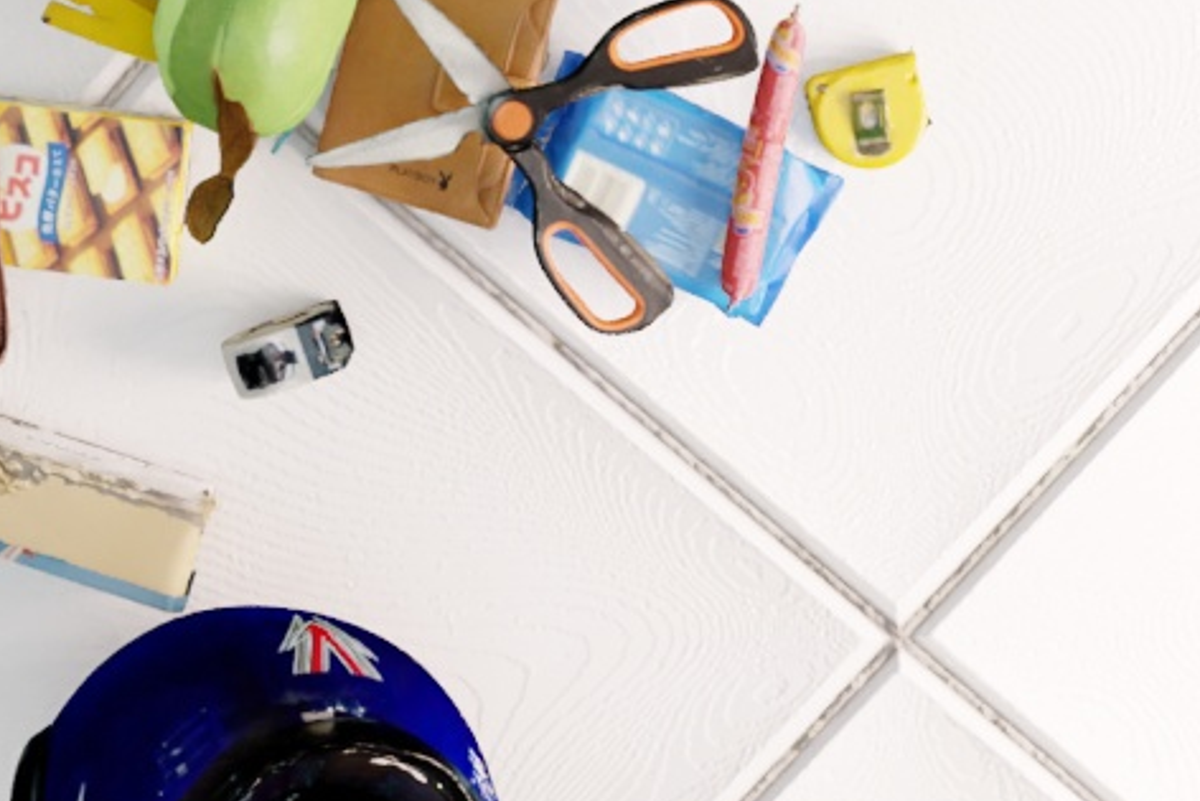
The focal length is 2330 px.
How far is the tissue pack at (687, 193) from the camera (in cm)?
118.5
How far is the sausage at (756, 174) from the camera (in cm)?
114.4
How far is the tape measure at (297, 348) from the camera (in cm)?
120.0
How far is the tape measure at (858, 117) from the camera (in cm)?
118.6
